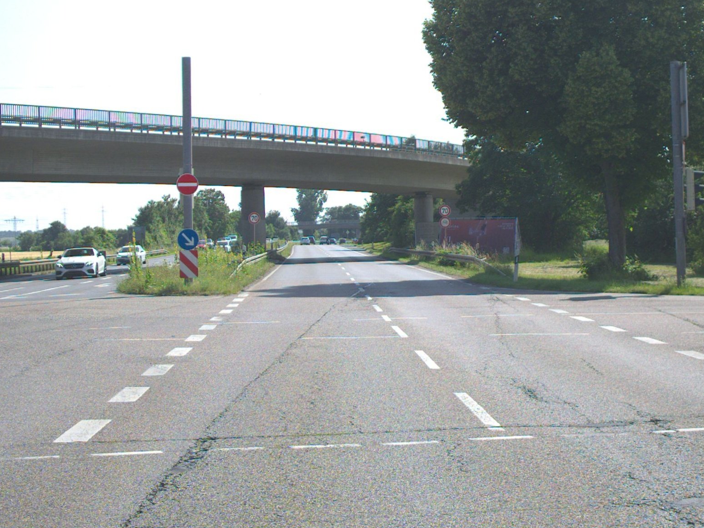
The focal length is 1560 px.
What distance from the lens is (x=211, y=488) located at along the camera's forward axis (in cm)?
950

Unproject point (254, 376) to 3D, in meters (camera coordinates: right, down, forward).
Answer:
(-1.08, 1.24, 17.28)

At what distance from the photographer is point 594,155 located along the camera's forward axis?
178 ft

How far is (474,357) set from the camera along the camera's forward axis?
19901 millimetres

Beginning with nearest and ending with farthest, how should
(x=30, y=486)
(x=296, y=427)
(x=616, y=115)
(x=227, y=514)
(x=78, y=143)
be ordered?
(x=227, y=514)
(x=30, y=486)
(x=296, y=427)
(x=616, y=115)
(x=78, y=143)

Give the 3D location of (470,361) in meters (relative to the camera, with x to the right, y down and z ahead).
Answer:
(1.47, 1.20, 19.33)

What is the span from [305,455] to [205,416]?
2.54 meters

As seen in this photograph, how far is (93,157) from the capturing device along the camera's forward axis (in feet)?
260

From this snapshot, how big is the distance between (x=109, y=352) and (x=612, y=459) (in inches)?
438

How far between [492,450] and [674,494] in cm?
201

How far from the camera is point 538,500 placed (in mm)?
9174

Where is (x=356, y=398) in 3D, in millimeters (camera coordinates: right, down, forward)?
(41, 1271, 14791)

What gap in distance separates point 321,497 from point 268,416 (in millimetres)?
4125

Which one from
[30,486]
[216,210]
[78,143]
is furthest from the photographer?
[78,143]

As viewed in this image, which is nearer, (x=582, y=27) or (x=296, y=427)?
(x=296, y=427)

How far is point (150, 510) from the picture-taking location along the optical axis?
8.76m

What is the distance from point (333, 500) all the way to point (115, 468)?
1.91 meters

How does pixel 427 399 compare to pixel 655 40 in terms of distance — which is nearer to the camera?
pixel 427 399

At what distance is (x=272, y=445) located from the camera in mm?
11405

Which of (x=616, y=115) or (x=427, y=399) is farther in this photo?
(x=616, y=115)

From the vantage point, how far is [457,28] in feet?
172

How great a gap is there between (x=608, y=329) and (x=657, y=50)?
2636cm

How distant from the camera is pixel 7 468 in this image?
10.4m
